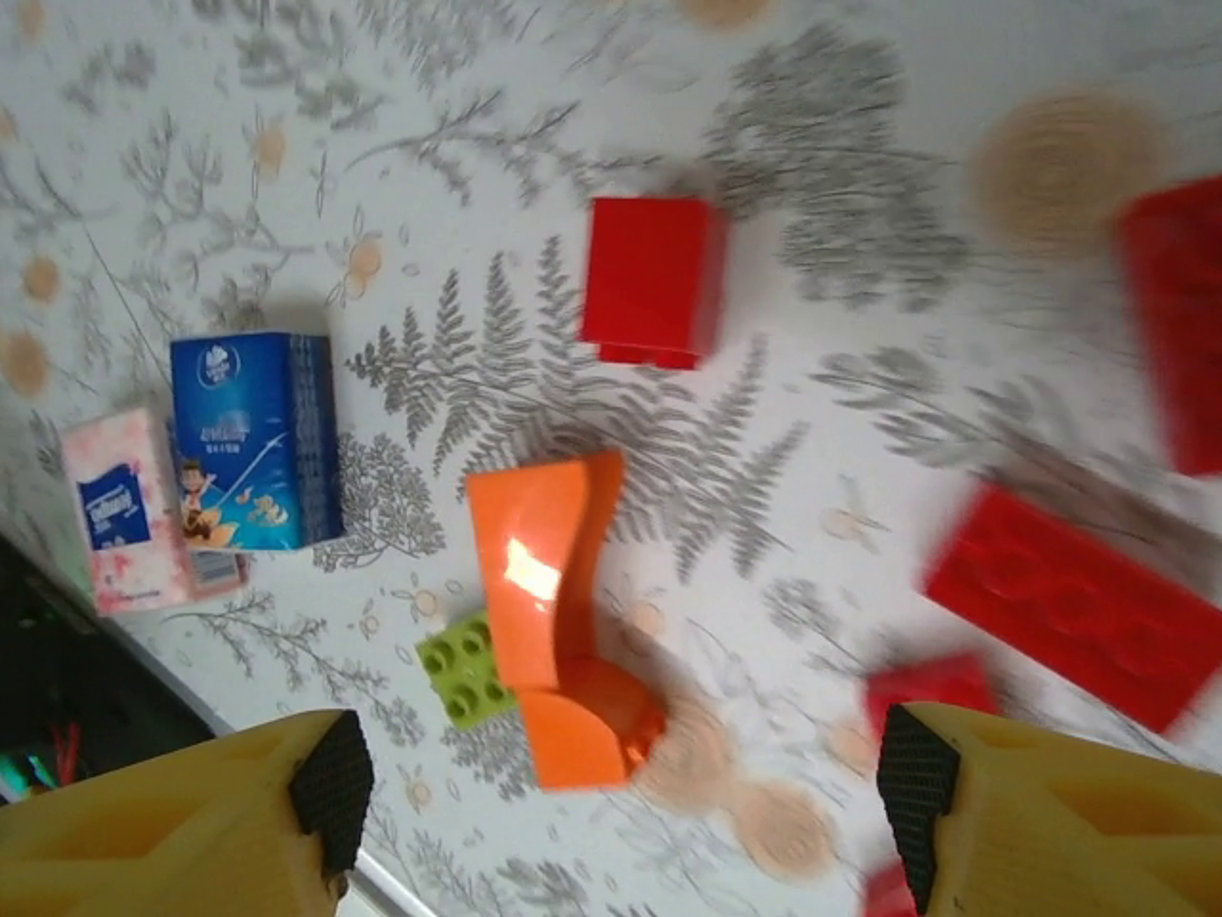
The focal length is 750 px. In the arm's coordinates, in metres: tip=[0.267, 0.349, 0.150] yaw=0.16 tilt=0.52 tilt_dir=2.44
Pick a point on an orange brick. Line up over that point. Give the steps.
Orange brick: pixel (545, 612)
Spot straight below the gripper: (779, 557)
Offset right in the image ≈ -0.061 m
Offset up in the image ≈ -0.012 m
Image right, in the arm's axes = (cos(yaw), sin(yaw)) = (cos(0.16), sin(0.16)) = (0.987, 0.159)
Image up, in the arm's axes = (-sin(yaw), cos(yaw)) = (-0.159, 0.987)
Move = offset right · image right + offset up · image up = -0.061 · (0.987, 0.159) + (-0.012) · (-0.159, 0.987) = (-0.058, -0.022) m
Target = tip + move = (0.267, 0.349) + (-0.058, -0.022) = (0.209, 0.327) m
Length of the move = √((-0.058)² + (-0.022)²) = 0.062 m
Lined up before the move (within 0.02 m)? 0.062 ≥ 0.02, so no
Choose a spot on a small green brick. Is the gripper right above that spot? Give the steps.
Small green brick: pixel (464, 673)
Spot straight below the gripper: (779, 557)
Offset right in the image ≈ -0.096 m
Offset up in the image ≈ -0.038 m
Image right, in the arm's axes = (cos(yaw), sin(yaw)) = (cos(0.16), sin(0.16)) = (0.987, 0.159)
Image up, in the arm's axes = (-sin(yaw), cos(yaw)) = (-0.159, 0.987)
Move = offset right · image right + offset up · image up = -0.096 · (0.987, 0.159) + (-0.038) · (-0.159, 0.987) = (-0.089, -0.053) m
Target = tip + move = (0.267, 0.349) + (-0.089, -0.053) = (0.178, 0.296) m
Length of the move = √((-0.089)² + (-0.053)²) = 0.104 m
Lined up (within 0.02 m)? 0.104 ≥ 0.02, so no
